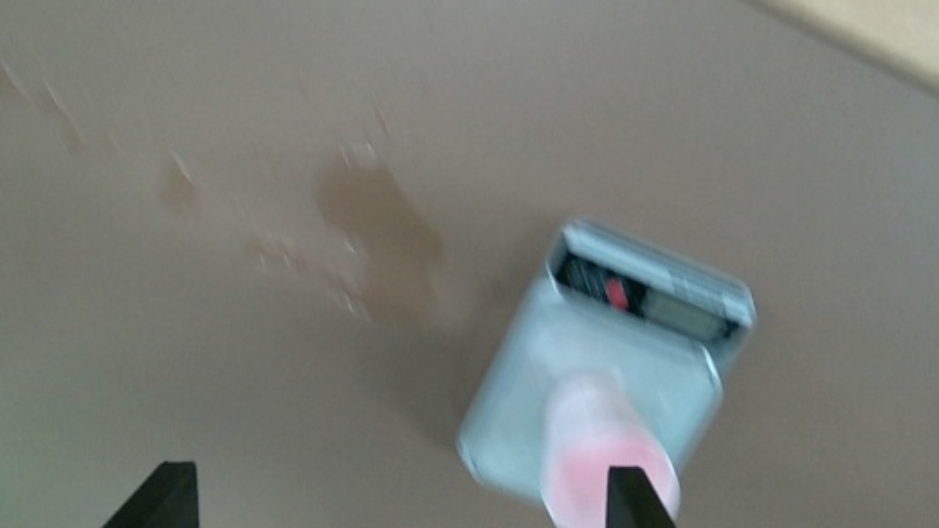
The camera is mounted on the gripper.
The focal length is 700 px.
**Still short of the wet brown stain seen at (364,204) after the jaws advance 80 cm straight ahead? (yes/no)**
no

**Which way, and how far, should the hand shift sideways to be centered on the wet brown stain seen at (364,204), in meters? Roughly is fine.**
It comes to 0.05 m left.

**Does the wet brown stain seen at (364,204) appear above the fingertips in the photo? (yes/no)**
Yes.

